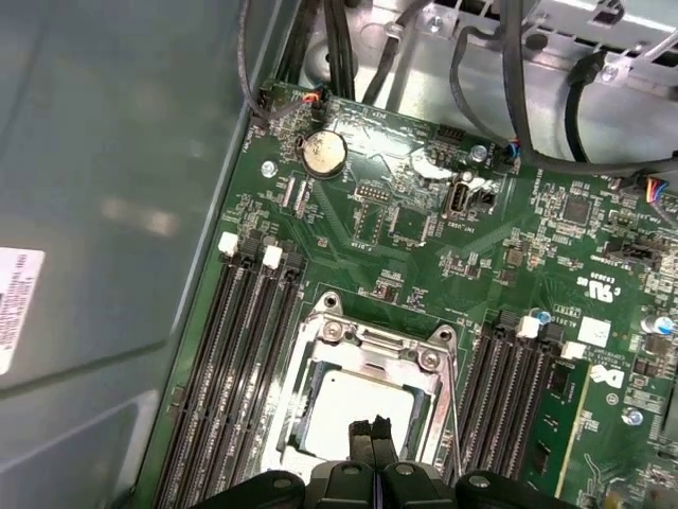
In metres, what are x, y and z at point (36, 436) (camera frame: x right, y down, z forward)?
(-0.085, 0.050, 0.117)

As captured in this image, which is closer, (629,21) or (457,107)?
(629,21)

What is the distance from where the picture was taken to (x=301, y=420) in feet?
0.63

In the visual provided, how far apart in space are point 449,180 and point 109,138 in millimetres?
145

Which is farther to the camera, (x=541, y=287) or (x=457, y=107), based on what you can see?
(x=457, y=107)

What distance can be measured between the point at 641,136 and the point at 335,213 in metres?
0.16

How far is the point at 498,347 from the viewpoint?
190 mm

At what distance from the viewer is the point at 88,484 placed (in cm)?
16.1

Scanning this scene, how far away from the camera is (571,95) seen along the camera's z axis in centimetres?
20.8

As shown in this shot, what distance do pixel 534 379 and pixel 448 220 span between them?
0.08 m

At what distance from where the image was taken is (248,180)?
0.664ft

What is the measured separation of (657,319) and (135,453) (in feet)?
0.80

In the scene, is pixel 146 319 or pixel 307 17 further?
pixel 307 17

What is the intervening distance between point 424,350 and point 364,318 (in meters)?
0.03

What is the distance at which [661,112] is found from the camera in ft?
0.70

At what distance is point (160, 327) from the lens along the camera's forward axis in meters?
0.18

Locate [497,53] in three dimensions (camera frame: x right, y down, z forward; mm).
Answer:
(84, -108, 218)

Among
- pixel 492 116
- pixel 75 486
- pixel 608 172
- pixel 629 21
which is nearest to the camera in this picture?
pixel 629 21

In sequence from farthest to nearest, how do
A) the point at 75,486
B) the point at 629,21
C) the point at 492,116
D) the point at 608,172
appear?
1. the point at 492,116
2. the point at 608,172
3. the point at 75,486
4. the point at 629,21

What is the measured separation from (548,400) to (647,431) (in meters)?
0.05

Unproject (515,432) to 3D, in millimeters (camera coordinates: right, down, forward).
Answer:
(81, 78, 188)

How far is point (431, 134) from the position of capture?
7.95 inches

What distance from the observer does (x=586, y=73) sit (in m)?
0.20
